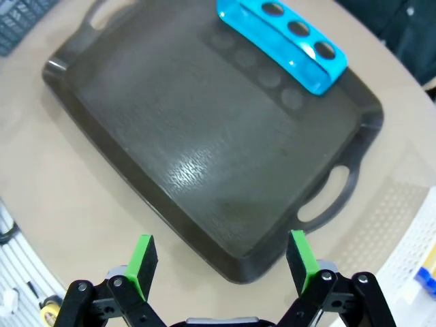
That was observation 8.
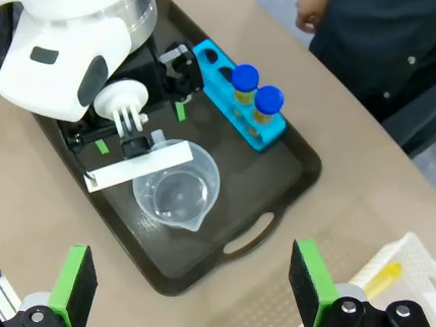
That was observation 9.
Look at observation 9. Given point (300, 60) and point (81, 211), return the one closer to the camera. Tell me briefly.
Going with point (81, 211).
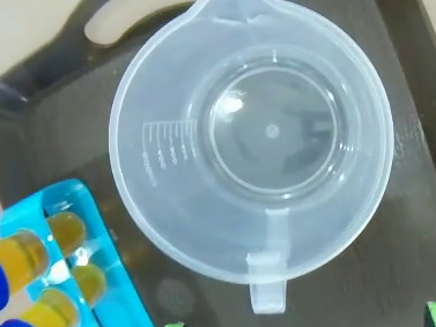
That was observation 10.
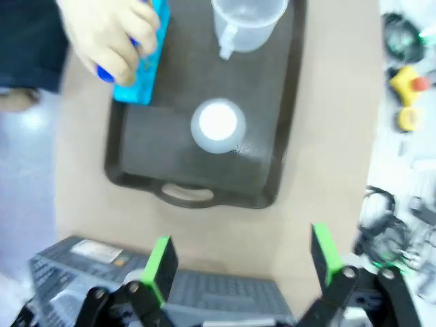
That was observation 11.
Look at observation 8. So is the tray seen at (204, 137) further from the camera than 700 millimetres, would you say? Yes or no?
no
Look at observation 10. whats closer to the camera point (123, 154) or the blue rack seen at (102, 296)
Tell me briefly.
The nearer one is point (123, 154).
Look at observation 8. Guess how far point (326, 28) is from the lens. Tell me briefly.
306 millimetres, roughly.
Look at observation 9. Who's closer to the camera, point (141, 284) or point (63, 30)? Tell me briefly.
The nearer one is point (63, 30).
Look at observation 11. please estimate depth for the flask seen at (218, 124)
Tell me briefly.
That's 253 millimetres.
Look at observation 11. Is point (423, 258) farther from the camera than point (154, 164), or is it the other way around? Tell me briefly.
Farther: point (423, 258)
